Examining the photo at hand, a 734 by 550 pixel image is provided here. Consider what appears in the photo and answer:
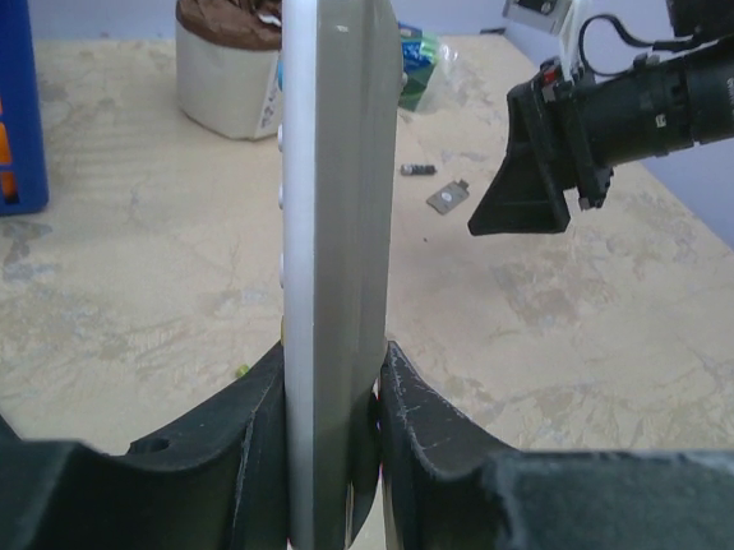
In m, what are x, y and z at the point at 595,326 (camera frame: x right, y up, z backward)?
(0.223, -0.050, -0.484)

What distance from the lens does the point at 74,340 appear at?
0.329 m

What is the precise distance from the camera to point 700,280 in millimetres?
584

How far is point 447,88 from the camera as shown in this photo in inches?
26.56

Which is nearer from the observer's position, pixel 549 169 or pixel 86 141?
pixel 549 169

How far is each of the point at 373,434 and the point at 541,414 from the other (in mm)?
331

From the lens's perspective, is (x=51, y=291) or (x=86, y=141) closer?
(x=51, y=291)

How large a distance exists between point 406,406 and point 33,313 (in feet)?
1.084

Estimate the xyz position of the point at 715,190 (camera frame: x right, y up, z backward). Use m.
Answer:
(0.480, 0.116, -0.676)

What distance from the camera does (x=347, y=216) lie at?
0.090 metres

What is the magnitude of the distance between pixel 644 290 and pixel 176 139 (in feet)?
1.673

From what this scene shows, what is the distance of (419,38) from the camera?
0.575 metres

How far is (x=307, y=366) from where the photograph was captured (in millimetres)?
99

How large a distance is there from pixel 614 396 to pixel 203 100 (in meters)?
0.460

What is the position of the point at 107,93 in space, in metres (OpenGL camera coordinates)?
(-0.252, 0.176, -0.477)

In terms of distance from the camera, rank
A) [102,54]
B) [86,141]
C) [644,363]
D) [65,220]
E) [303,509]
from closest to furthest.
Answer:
[303,509] < [65,220] < [86,141] < [644,363] < [102,54]

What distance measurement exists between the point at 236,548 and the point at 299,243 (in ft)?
0.163

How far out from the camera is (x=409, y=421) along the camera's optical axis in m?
0.087

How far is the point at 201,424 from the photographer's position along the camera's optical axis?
84mm

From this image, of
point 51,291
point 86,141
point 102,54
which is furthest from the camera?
point 102,54

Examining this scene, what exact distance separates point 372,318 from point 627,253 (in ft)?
1.824

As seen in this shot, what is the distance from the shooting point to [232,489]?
6.5 cm

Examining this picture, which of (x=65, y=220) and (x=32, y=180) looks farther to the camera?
(x=65, y=220)
